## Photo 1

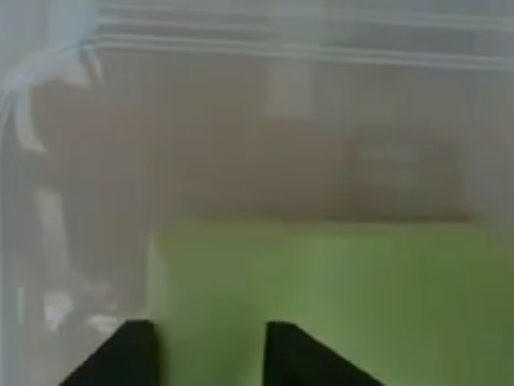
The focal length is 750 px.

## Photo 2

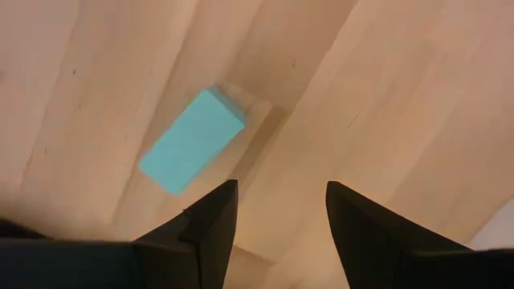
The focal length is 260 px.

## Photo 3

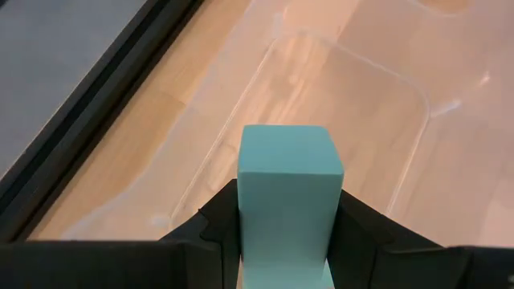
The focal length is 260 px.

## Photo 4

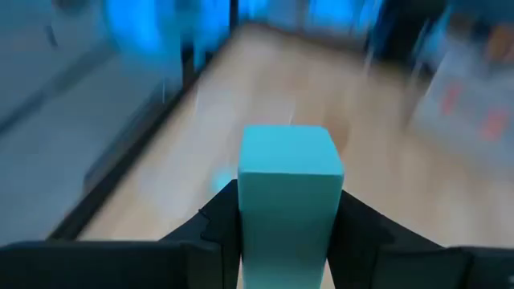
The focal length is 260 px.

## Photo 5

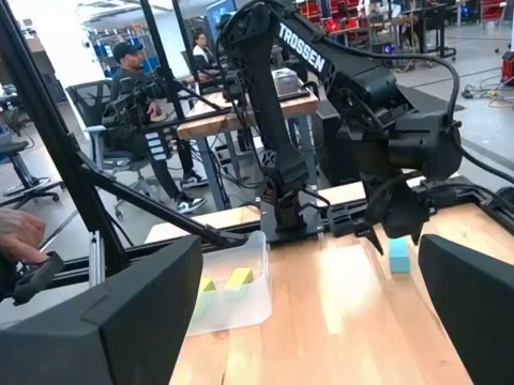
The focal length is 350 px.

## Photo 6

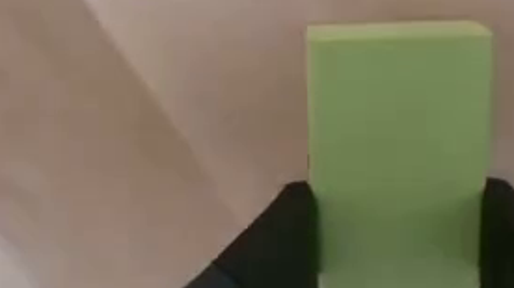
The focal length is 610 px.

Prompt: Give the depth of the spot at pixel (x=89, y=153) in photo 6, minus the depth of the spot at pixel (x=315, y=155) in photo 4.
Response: 1.7 in

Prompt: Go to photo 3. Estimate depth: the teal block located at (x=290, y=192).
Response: Approx. 2.9 in

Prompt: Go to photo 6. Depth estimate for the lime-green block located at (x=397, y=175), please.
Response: Approx. 3.6 in

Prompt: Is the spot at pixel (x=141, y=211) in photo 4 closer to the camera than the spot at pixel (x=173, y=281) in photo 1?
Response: No

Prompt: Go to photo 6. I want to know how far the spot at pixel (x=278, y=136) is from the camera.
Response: Approx. 4.5 in

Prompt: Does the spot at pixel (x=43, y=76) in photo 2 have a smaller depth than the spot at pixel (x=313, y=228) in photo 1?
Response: No

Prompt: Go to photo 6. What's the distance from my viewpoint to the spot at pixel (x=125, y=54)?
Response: Approx. 4.5 in

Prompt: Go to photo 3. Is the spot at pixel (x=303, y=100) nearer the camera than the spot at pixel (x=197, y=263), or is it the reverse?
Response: The spot at pixel (x=197, y=263)

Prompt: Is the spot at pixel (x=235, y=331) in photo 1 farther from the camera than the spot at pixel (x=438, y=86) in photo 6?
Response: Yes

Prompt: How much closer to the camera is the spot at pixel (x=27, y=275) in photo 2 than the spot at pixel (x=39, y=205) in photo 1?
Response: 3.9 in

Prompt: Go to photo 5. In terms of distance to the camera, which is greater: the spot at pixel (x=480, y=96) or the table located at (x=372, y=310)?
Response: The spot at pixel (x=480, y=96)

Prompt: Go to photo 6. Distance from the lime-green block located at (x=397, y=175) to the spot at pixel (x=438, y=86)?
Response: Approx. 0.6 in

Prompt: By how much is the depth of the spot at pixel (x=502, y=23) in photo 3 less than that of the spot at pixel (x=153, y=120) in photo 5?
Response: 70.2 in

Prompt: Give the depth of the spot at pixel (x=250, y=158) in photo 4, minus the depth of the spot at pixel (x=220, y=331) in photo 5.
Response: -17.4 in

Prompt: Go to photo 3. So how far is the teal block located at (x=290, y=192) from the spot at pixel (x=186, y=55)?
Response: Approx. 5.7 in

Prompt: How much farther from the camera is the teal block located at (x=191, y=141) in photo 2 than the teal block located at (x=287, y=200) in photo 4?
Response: 2.9 in

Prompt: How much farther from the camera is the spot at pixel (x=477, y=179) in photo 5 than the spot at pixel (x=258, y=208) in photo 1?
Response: 83.3 in

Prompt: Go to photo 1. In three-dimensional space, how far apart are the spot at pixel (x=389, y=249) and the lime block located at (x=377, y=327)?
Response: Approx. 0.5 in

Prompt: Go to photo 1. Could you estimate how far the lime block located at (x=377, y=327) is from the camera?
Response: Approx. 5.0 in

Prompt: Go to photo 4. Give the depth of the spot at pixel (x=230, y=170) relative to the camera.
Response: Approx. 14.8 in

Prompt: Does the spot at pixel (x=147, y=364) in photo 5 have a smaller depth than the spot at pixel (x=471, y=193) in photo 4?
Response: Yes

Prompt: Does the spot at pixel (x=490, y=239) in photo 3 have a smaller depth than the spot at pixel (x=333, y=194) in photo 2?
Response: No

